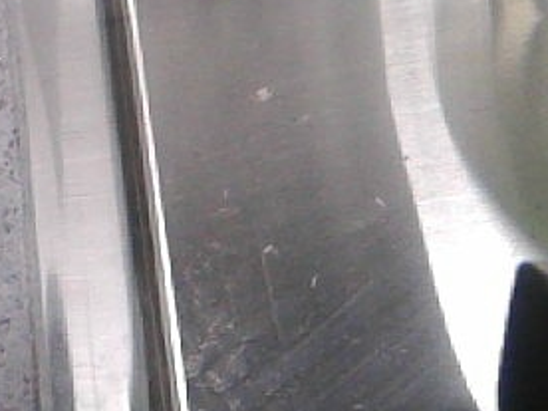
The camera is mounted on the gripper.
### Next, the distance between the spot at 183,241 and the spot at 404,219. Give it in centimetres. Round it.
9 centimeters

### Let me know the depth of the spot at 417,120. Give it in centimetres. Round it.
43 centimeters

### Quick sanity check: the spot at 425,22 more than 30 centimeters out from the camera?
yes

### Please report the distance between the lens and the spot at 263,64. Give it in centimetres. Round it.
44 centimeters

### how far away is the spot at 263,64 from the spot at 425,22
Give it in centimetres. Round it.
8 centimeters

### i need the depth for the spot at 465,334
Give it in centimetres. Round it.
41 centimeters

